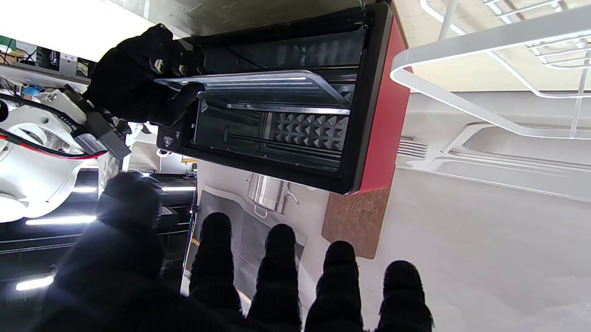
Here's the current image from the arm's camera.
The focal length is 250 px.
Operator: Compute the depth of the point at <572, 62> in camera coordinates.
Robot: 278 mm.
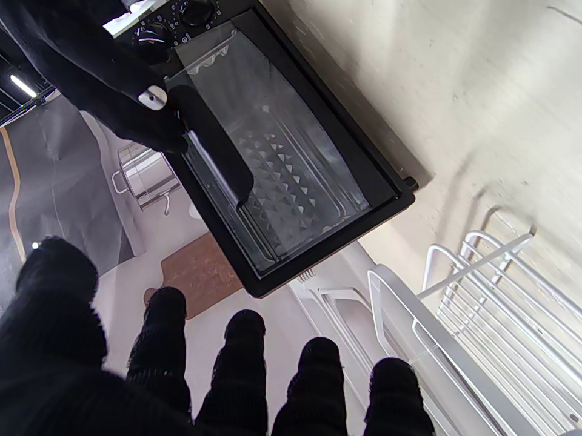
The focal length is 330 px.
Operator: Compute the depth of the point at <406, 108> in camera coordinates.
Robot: 315 mm.
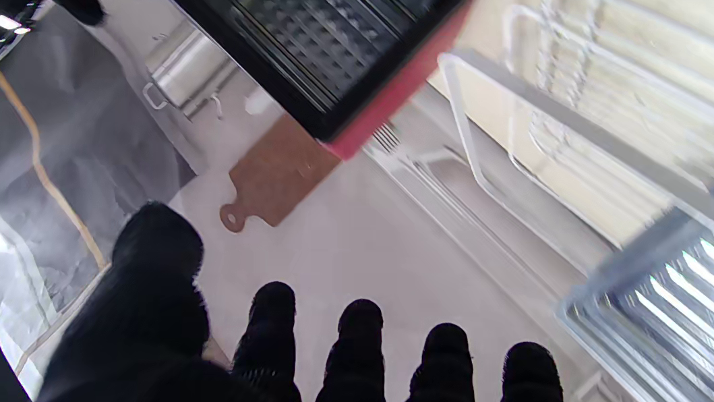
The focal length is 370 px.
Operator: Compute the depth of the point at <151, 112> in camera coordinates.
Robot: 757 mm.
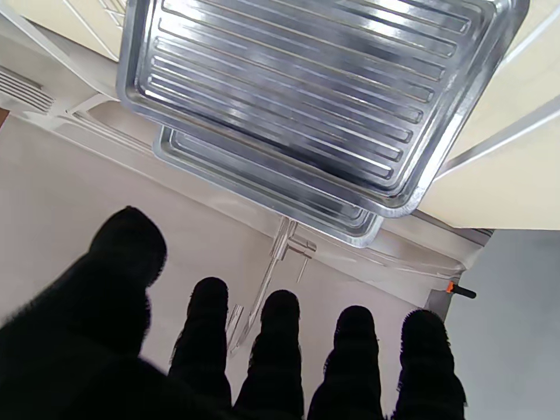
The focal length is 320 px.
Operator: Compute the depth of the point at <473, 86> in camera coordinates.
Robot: 177 mm.
